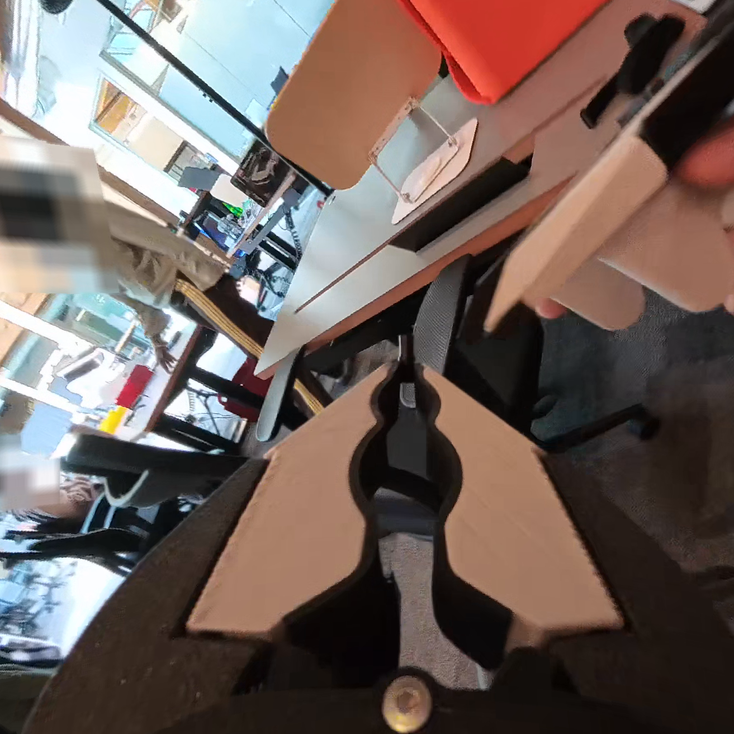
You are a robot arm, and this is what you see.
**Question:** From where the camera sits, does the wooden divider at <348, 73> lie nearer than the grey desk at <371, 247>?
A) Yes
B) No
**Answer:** A

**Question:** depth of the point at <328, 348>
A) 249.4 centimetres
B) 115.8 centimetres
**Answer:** B

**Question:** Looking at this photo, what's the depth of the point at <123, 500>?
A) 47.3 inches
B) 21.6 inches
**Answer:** B

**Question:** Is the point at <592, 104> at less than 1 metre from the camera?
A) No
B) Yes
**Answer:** B

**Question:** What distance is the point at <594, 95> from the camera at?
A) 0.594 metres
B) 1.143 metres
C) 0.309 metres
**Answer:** A

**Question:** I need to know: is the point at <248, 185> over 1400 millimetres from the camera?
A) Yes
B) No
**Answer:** A

